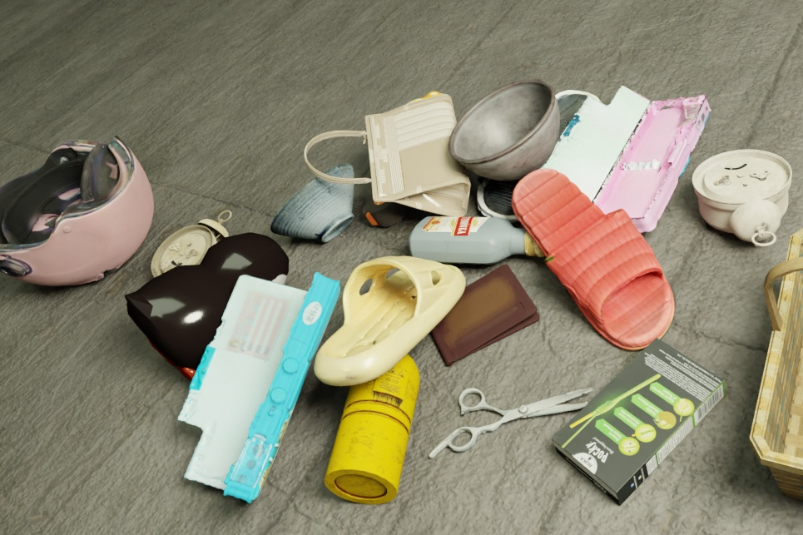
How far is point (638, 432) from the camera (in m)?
0.699
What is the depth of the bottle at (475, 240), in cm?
91.4
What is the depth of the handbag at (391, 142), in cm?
97.7
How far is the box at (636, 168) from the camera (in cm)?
95.5
